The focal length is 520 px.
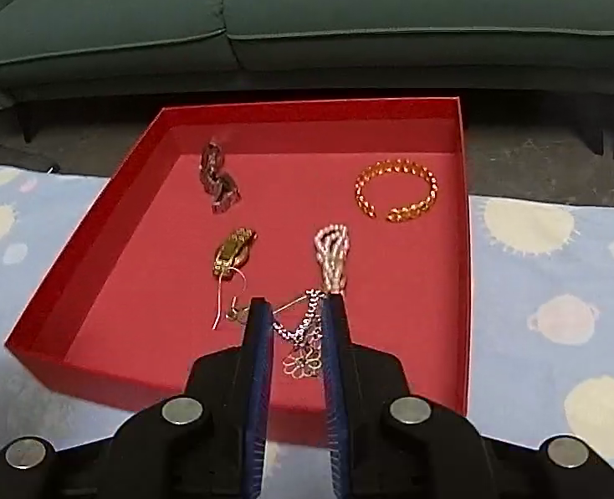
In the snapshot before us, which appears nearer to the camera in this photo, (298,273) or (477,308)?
(477,308)

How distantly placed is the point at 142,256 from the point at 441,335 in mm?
209

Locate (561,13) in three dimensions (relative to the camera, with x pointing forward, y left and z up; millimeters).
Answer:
(648, -389, 341)

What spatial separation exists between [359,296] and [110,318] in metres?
0.159

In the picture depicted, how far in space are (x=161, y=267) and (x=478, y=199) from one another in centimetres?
22.1

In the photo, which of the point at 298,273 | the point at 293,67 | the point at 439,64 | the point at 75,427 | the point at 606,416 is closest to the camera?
the point at 606,416

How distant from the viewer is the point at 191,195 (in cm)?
39.0

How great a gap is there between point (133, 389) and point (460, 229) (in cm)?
20.0

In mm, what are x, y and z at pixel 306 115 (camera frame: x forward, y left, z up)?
(375, 0, 100)

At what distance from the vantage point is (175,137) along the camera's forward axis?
41.5 cm

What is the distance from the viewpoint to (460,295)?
27.1 cm

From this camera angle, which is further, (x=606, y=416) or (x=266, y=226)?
(x=266, y=226)

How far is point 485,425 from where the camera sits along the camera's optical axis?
0.233 meters

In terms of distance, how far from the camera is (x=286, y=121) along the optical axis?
38.3 cm

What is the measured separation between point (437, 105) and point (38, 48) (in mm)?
944

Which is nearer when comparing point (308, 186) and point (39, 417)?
point (39, 417)

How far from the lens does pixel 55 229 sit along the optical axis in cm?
38.6

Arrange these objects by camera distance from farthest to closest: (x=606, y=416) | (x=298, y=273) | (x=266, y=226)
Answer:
(x=266, y=226), (x=298, y=273), (x=606, y=416)

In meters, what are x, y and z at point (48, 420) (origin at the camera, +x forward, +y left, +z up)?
(0.268, 0.151, -0.107)

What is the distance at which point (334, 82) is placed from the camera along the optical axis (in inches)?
34.72

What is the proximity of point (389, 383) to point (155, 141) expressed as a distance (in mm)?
349

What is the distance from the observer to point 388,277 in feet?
1.007

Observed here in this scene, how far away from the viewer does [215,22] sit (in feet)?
2.680
